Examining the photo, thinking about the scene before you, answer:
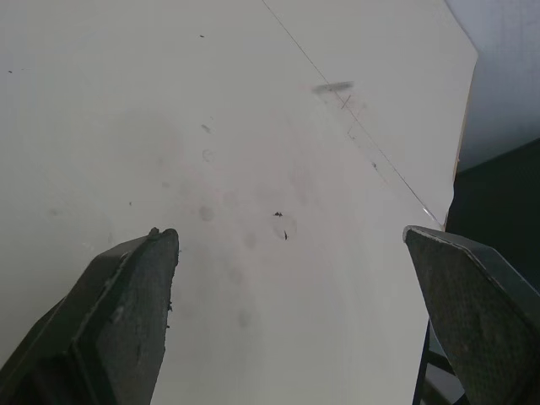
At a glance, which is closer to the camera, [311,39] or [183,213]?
[183,213]

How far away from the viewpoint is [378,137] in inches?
12.02

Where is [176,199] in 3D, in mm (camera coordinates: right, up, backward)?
(-44, 2, -158)

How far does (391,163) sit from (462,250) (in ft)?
0.823

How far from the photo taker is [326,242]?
8.54 inches

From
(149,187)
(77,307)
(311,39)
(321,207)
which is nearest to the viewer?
(77,307)

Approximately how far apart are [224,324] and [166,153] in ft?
0.282

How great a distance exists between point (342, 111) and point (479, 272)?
23.4cm

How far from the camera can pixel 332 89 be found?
0.922 ft

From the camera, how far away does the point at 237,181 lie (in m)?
0.186

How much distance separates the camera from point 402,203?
299 mm

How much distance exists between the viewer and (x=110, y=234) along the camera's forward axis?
0.133 m

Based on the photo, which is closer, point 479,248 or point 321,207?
point 479,248

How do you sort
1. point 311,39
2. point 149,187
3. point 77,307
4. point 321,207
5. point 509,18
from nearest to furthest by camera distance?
point 77,307 → point 149,187 → point 321,207 → point 311,39 → point 509,18

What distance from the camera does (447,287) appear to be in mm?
79

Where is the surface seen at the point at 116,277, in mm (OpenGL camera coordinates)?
(-30, -15, -65)

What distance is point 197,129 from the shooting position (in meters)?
0.179

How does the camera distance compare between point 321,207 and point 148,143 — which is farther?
point 321,207

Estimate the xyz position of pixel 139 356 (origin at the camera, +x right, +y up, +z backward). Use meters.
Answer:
(-0.027, -0.032, -0.068)

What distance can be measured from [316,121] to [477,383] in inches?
8.30

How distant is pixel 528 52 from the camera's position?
1.865 feet

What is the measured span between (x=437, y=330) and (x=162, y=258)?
0.243 ft

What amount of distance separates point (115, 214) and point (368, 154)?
0.711 feet
